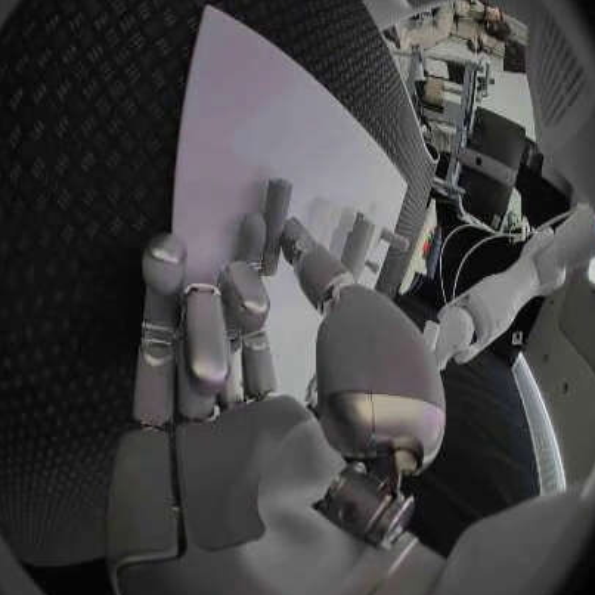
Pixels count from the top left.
The spot at (169,154) or the spot at (254,232): which one is farther away from the camera? Answer in a sentence.
Answer: In terms of distance to the camera, between the spot at (169,154) and the spot at (254,232) the larger belongs to the spot at (254,232).
Can you tell how far the spot at (102,260) is from the camera (cm)? Answer in a sentence.
Answer: The spot at (102,260) appears at a camera distance of 6.3cm.
Please estimate how far the spot at (254,232) lies from the spot at (219,99). Measure in cm. Answer in a sentence.
Answer: The distance of the spot at (254,232) from the spot at (219,99) is about 6.4cm.
What is the direct line distance between the spot at (145,114) and the spot at (189,155) (cm)? Answer in a sentence.
Answer: The 3D distance between the spot at (145,114) and the spot at (189,155) comes to 2.7cm.
Identify the one closer to the camera: the spot at (189,155) or the spot at (322,107). Answer in a sentence.
Answer: Comparing the spot at (189,155) and the spot at (322,107), the smaller distance from the camera belongs to the spot at (189,155).
